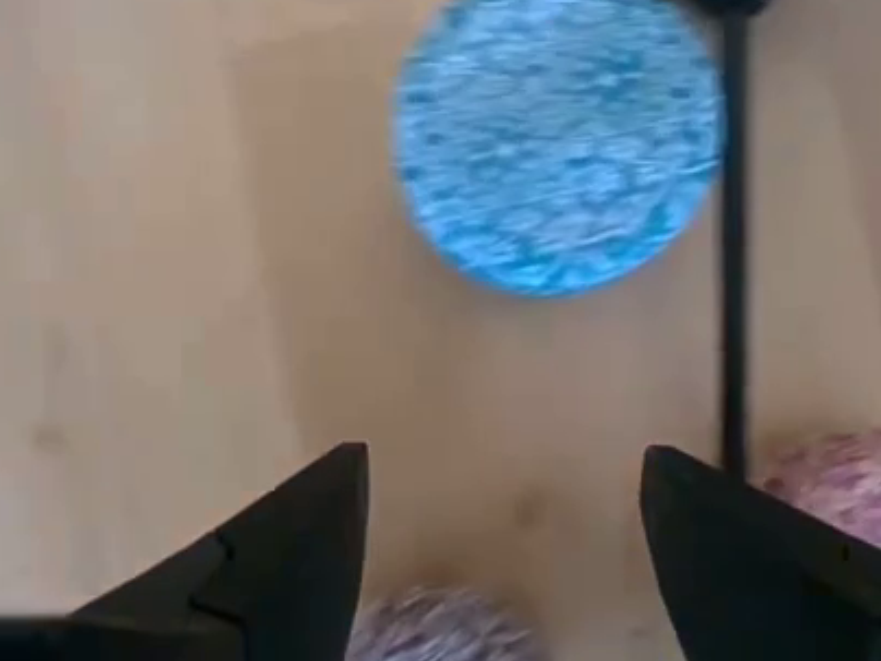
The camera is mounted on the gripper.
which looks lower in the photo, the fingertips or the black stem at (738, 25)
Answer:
The fingertips.
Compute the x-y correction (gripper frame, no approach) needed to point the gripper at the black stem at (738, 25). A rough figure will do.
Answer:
6 centimetres right, 7 centimetres up.
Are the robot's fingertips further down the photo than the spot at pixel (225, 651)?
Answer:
No.
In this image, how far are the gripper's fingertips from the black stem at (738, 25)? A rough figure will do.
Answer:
Roughly 13 centimetres.
